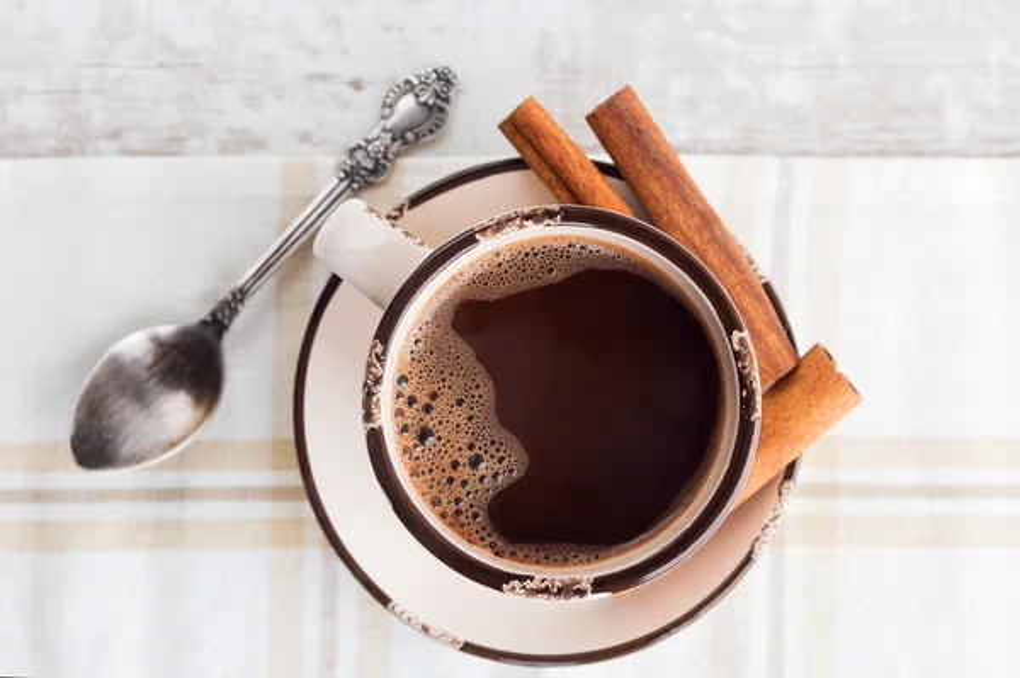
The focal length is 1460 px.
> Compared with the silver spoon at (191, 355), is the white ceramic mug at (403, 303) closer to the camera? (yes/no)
yes
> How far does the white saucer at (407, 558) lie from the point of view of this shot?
39.3 cm
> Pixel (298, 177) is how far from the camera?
42.7 cm
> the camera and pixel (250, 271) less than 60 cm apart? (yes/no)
yes
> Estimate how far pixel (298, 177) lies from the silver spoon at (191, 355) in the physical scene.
6.0 cm
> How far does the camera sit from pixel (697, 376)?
35.9 cm
